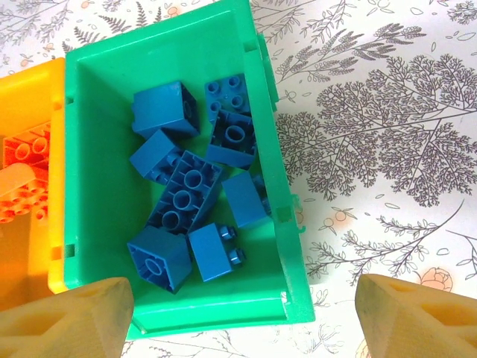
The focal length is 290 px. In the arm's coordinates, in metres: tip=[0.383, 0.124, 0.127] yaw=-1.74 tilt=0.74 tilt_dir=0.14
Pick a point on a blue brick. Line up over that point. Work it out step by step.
Blue brick: pixel (159, 253)
Where the gripper would land: (280, 273)
Gap right in the picture ≈ -0.066 m
Gap up in the picture ≈ 0.012 m
Picture right, in the arm's axes = (cos(yaw), sin(yaw)) = (cos(-1.74), sin(-1.74)) = (-0.168, -0.986)
Picture up, in the arm's axes = (-sin(yaw), cos(yaw)) = (0.986, -0.168)
Move = gap right × picture right + gap up × picture up = -0.066 × (-0.168, -0.986) + 0.012 × (0.986, -0.168) = (0.023, 0.063) m
Goal = tip + move = (0.383, 0.124) + (0.023, 0.063) = (0.406, 0.187) m
Length of the move = √(0.023² + 0.063²) = 0.067 m
Lined up already (within 0.02 m)? 0.067 ≥ 0.02, so no
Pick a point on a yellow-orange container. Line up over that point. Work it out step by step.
Yellow-orange container: pixel (32, 93)
Where the gripper would land: (280, 273)
Gap right in the picture ≈ -0.156 m
Gap up in the picture ≈ 0.119 m
Picture right, in the arm's axes = (cos(yaw), sin(yaw)) = (cos(-1.74), sin(-1.74)) = (-0.168, -0.986)
Picture up, in the arm's axes = (-sin(yaw), cos(yaw)) = (0.986, -0.168)
Move = gap right × picture right + gap up × picture up = -0.156 × (-0.168, -0.986) + 0.119 × (0.986, -0.168) = (0.144, 0.134) m
Goal = tip + move = (0.383, 0.124) + (0.144, 0.134) = (0.527, 0.258) m
Length of the move = √(0.144² + 0.134²) = 0.197 m
Lined up already (within 0.02 m)? 0.197 ≥ 0.02, so no
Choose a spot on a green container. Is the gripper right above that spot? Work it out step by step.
Green container: pixel (212, 42)
Where the gripper would land: (280, 273)
Gap right in the picture ≈ -0.028 m
Gap up in the picture ≈ 0.136 m
Picture right, in the arm's axes = (cos(yaw), sin(yaw)) = (cos(-1.74), sin(-1.74)) = (-0.168, -0.986)
Picture up, in the arm's axes = (-sin(yaw), cos(yaw)) = (0.986, -0.168)
Move = gap right × picture right + gap up × picture up = -0.028 × (-0.168, -0.986) + 0.136 × (0.986, -0.168) = (0.139, 0.005) m
Goal = tip + move = (0.383, 0.124) + (0.139, 0.005) = (0.522, 0.129) m
Length of the move = √(0.139² + 0.005²) = 0.139 m
Lined up (within 0.02 m)? 0.139 ≥ 0.02, so no
